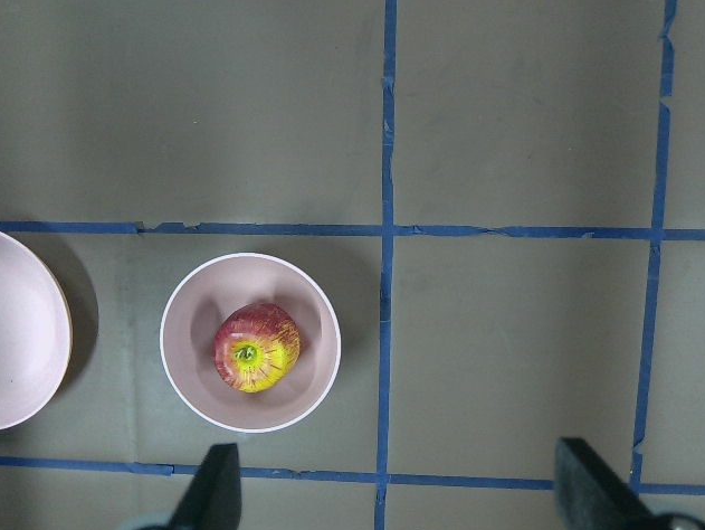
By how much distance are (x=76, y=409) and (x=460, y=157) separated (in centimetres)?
44.5

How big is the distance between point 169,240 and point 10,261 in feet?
0.505

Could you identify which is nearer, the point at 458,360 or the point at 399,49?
the point at 399,49

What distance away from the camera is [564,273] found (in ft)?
1.515

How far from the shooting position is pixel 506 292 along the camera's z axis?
18.40 inches

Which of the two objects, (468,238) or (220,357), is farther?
(468,238)

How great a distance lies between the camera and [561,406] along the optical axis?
1.564 ft

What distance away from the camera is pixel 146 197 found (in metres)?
0.484

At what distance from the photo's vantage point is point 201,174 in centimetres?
47.7

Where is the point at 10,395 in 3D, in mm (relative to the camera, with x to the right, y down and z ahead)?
(-336, 128, 511)

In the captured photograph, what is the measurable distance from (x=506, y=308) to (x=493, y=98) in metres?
0.186

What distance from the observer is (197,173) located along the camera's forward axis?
1.566ft

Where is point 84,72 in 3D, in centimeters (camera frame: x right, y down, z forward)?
(-24.5, -17.6, 47.3)

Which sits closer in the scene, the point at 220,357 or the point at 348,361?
the point at 220,357

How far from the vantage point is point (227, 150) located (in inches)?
18.60

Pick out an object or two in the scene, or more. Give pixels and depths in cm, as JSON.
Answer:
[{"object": "apple", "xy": [257, 348], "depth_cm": 41.4}, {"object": "bowl", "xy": [313, 332], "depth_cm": 48.4}]

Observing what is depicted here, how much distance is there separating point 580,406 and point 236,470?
1.370 feet

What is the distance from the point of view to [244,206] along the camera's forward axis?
0.478 meters
